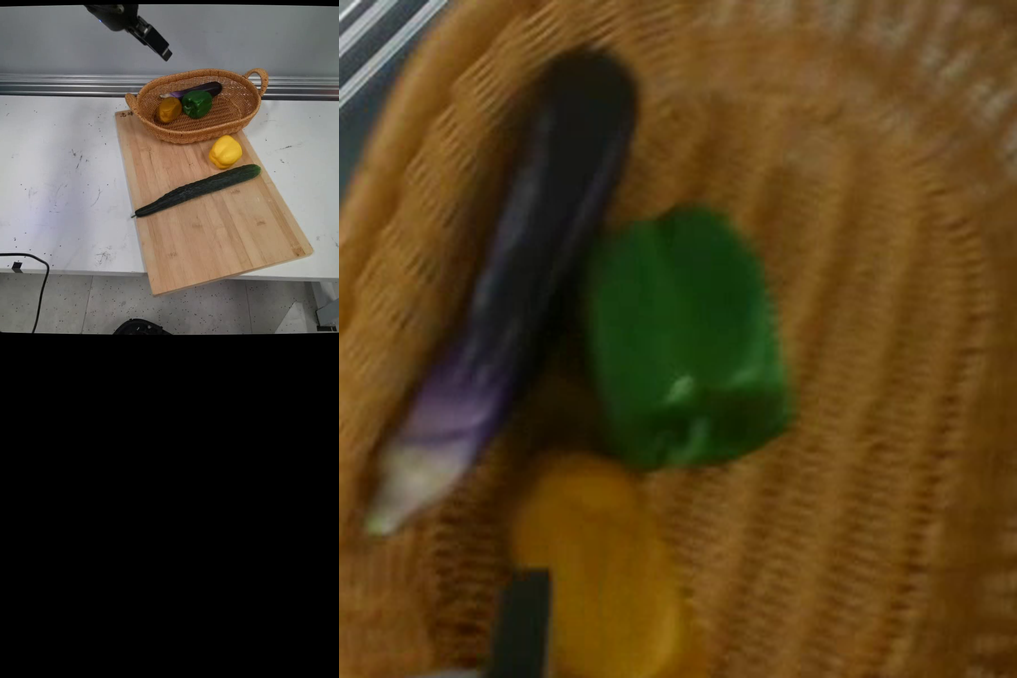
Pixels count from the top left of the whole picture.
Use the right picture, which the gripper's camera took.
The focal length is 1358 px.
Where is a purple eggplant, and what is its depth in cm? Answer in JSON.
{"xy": [533, 256], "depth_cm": 47.0}
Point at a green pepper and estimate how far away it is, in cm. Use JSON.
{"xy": [678, 344], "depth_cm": 42.6}
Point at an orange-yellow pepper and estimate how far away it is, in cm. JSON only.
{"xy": [600, 580], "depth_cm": 40.9}
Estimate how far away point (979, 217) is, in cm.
49.6
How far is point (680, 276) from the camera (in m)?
0.437
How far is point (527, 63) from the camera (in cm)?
49.0
